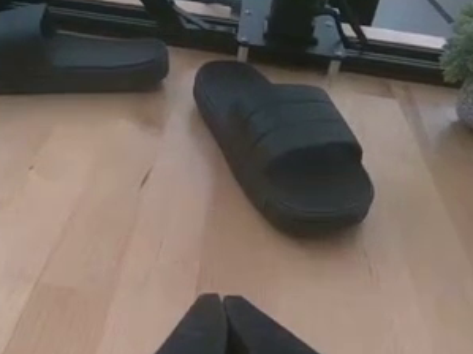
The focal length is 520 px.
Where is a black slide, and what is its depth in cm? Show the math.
Pixel: (11, 57)
Edge pixels: (41, 5), (41, 92)
Apparent size = 92 - 5 = 87 px
True size ≈ 7.8 cm
Distance = focal length * true size / apparent size = 520 * 7.8 / 87 = 46.6 cm
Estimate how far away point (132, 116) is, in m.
0.473
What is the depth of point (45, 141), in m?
0.425
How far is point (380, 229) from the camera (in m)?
0.377
